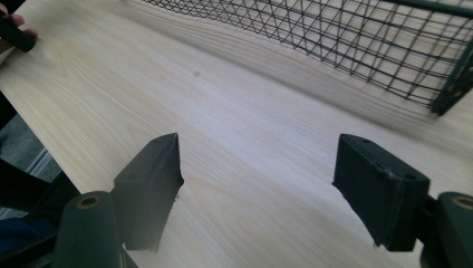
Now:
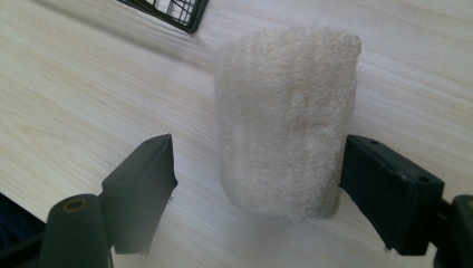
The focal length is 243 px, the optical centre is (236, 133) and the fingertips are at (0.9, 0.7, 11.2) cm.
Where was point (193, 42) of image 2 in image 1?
[437, 125]
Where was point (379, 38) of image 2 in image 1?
out of view
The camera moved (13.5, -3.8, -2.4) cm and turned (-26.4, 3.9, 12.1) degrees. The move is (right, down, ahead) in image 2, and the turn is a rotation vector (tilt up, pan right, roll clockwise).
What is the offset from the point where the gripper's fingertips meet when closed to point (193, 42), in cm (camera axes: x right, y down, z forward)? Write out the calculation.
Match in image 1: (437, 125)
Lens distortion: small
With the camera's turn undone = (437, 125) rotated by (26.4, -3.9, -12.1) degrees = (423, -42)
Disparity in x = 423 − 193 = 230 px
Pixels from centre = 423 − 236 = 187 px
Depth = (focal length × move right − pixels from centre × move ahead) / disparity = (243 × 13.5 − 187 × (-2.4)) / 230 = (3280.5 − (-448.8)) / 230 = 3729.3 / 230 = 16.2 cm
Right of the camera = (x − centre x) × depth / focal length = (193 − 236) × 16.2 / 243 = -2.9 cm
Down from the camera = (y − centre y) × depth / focal length = (42 − 133) × 16.2 / 243 = -6.1 cm
From the fingertips = (right, down, depth) − fingertips = (-2.9, -6.1, 16.2) − (0.9, 0.7, 11.2) = (-3.8, -6.8, 5.0) cm
Between the fingers? no
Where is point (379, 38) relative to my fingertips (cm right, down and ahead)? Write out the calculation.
Match in image 1: out of view, so can't triangulate
Estimated depth ≈ 13.4 cm
Right of the camera = (x − centre x) × depth / focal length = (379 − 236) × 13.4 / 243 = 7.9 cm
Down from the camera = (y − centre y) × depth / focal length = (38 − 133) × 13.4 / 243 = -5.2 cm
From the fingertips = (right, down, depth) − fingertips = (7.9, -5.2, 13.4) − (0.9, 0.7, 11.2) = (7.0, -5.9, 2.2) cm
Between the fingers? no
